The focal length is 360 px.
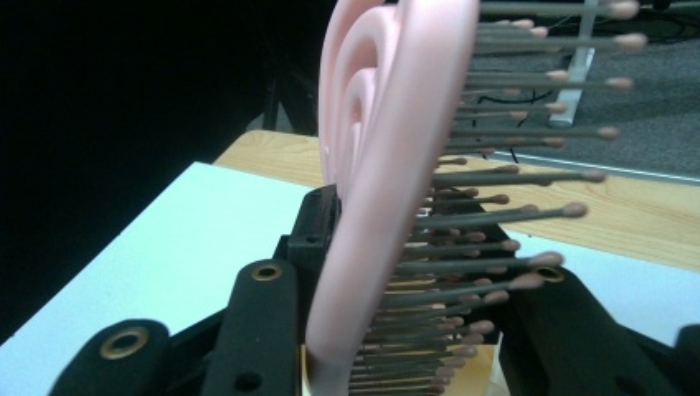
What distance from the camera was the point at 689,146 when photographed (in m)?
1.02

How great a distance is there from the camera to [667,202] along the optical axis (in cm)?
27.8

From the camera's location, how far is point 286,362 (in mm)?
52

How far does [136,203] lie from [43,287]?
295 millimetres

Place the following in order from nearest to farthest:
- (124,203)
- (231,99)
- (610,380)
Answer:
1. (610,380)
2. (124,203)
3. (231,99)

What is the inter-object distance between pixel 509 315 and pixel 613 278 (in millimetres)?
216

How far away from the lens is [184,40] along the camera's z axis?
3.529 feet

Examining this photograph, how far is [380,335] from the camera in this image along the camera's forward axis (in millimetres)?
77

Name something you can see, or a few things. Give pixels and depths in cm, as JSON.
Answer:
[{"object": "brush", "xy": [380, 165], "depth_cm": 4.7}]

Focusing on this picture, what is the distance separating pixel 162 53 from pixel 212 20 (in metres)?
0.23

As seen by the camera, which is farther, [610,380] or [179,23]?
[179,23]

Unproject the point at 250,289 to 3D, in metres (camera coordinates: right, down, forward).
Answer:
(-0.019, 0.017, 0.068)

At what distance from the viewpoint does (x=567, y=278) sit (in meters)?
0.07

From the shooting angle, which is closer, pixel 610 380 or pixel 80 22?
pixel 610 380

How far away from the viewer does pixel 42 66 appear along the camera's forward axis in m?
0.79

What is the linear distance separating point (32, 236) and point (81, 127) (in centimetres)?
28.3

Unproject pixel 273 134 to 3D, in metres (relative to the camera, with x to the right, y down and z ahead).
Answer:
(-0.106, -0.088, 0.501)

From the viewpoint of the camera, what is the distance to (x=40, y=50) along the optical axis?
0.78 metres
